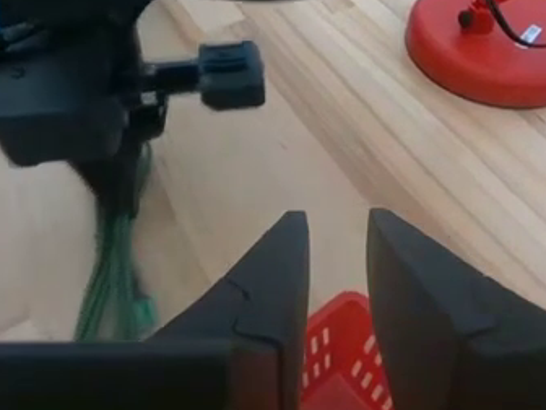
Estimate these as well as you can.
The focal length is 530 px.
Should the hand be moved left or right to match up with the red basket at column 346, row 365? The answer is right.
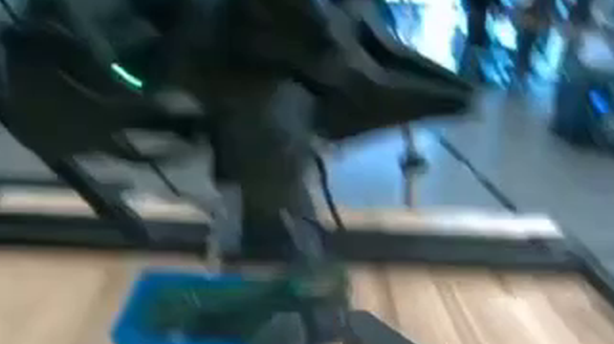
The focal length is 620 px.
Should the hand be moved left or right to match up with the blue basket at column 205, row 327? The answer is left.
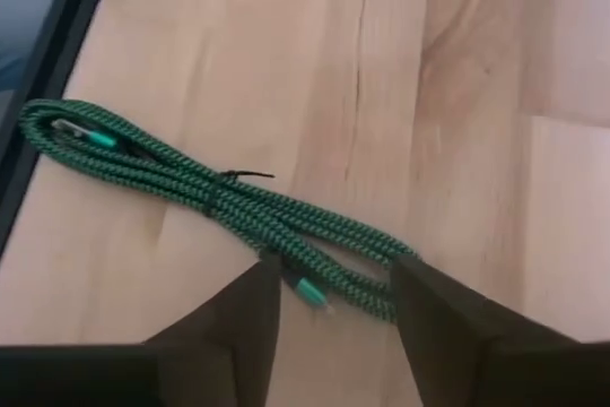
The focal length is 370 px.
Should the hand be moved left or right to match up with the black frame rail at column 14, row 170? The answer is left.
